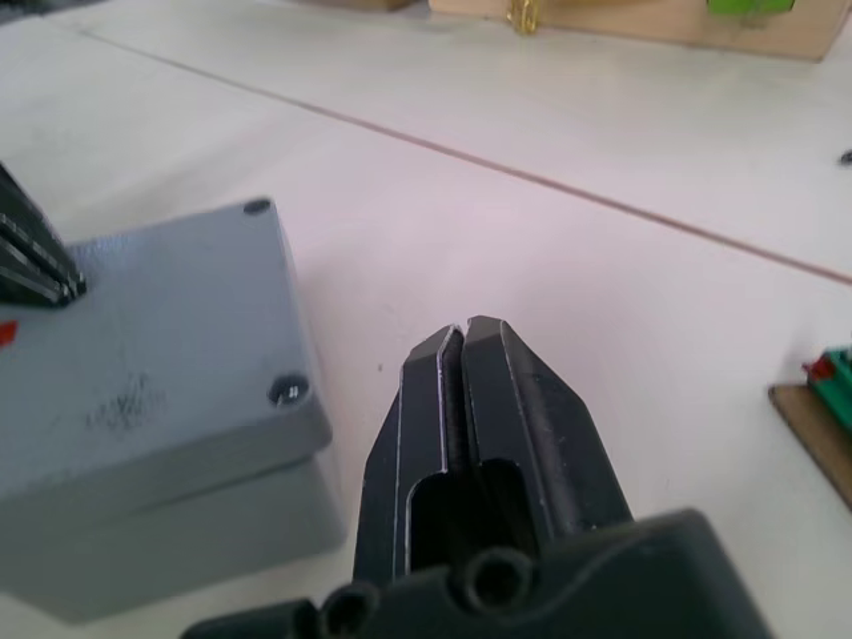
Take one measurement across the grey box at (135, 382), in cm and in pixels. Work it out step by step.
True size ≈ 9.1 cm
Opposite edges: (100, 237), (185, 590)
Size in the image = √((185 − 100)² + (590 − 237)²) = 363 px
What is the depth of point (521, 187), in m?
0.24
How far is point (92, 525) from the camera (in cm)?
9.6
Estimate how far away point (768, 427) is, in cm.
15.2
